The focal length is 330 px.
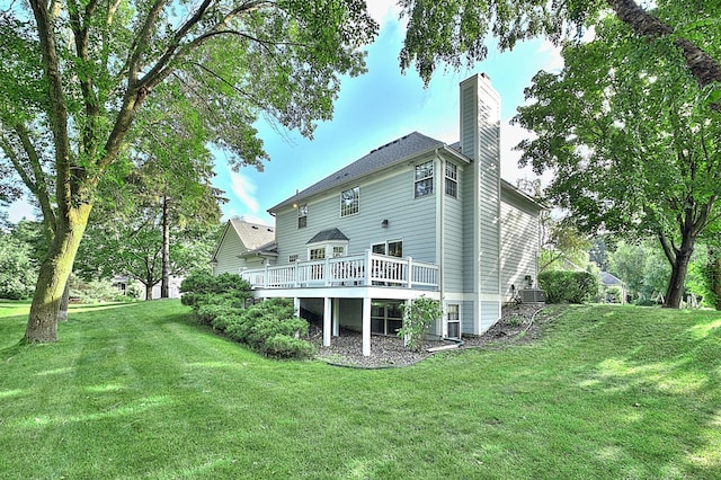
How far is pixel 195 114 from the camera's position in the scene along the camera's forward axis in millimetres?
9203

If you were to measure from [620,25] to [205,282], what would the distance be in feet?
44.4

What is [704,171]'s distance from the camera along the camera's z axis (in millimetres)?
10375

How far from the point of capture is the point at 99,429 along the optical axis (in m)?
3.49

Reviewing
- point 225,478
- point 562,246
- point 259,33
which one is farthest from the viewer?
point 562,246

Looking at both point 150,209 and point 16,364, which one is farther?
point 150,209

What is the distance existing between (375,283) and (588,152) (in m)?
10.7

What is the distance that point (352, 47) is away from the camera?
26.5 ft

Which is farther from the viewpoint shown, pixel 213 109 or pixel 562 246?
pixel 562 246

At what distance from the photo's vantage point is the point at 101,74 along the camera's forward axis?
7.18 metres

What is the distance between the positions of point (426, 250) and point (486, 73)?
655 centimetres

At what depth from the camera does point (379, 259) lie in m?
8.45

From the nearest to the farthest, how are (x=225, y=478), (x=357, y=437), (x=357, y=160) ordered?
(x=225, y=478) < (x=357, y=437) < (x=357, y=160)

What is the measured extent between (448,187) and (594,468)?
27.1 feet

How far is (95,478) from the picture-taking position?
2.66 m

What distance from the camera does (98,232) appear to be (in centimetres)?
2112

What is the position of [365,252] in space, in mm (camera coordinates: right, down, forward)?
(127, 325, 8227)

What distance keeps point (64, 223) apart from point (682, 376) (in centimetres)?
1260

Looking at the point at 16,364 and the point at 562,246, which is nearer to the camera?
the point at 16,364

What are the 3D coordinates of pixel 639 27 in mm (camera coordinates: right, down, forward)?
(3540, -2696, 4160)

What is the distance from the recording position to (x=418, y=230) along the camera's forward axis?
10.5 m

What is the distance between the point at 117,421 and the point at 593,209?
14.8 meters

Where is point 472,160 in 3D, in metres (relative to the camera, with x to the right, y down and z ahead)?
(3.65, -2.59, 10.68)
